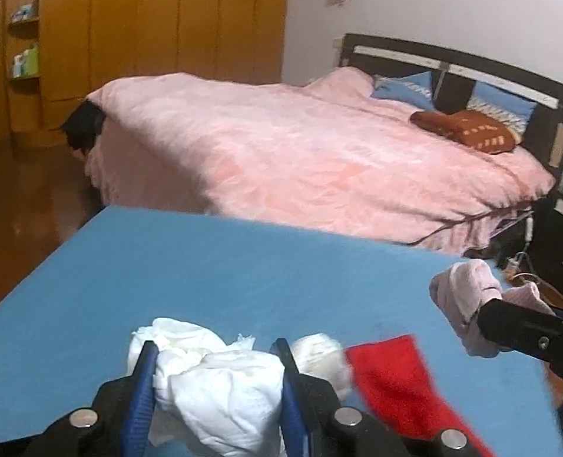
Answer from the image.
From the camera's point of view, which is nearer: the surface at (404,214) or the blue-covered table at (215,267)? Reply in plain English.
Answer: The blue-covered table at (215,267) is closer.
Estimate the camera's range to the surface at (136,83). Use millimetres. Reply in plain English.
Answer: It's roughly 1435 mm from the lens.
